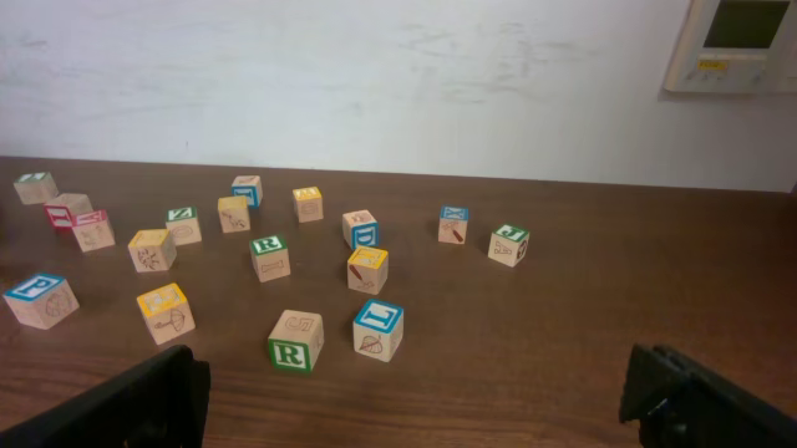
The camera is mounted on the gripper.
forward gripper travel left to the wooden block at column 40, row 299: 0.191 m
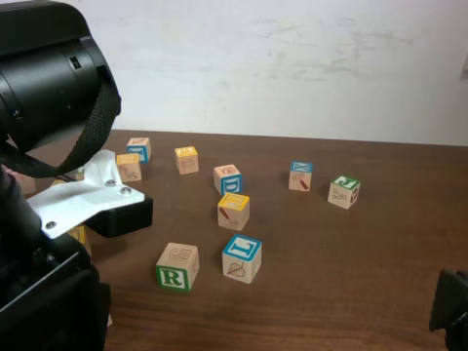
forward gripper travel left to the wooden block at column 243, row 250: 0.175 m
